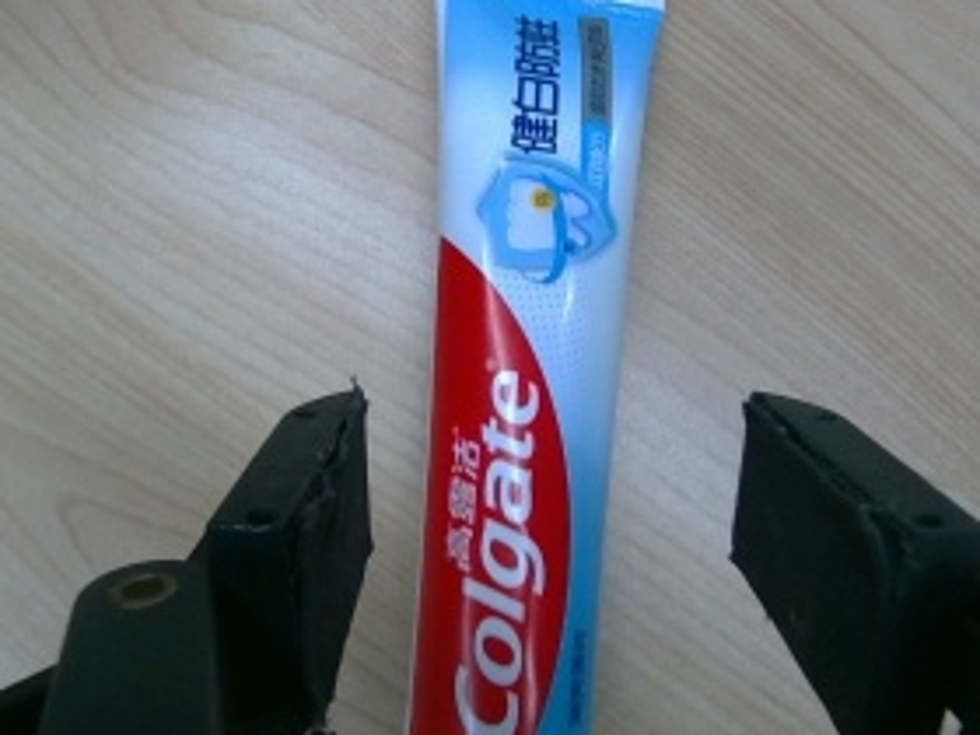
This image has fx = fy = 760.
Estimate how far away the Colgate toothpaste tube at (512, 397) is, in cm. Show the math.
Real span: about 3.9 cm
Opposite edges: (430, 394), (612, 401)
Apparent span = sqrt((612 - 430)^2 + (401 - 394)^2) = 182 px
Distance = focal length * real span / apparent span = 760 * 3.9 / 182 = 16.3 cm
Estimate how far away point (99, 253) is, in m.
0.18
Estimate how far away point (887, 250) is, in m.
0.19
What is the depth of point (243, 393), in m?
0.18
